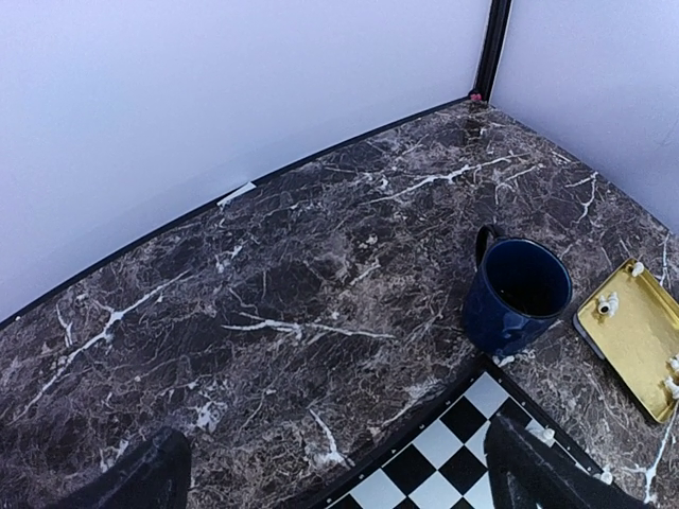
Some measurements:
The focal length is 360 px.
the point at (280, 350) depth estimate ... 33.7 centimeters.
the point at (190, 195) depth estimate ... 46.8 centimeters.
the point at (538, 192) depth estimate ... 48.4 centimeters.
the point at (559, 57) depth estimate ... 53.4 centimeters.
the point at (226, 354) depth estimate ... 33.4 centimeters.
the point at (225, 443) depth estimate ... 27.8 centimeters.
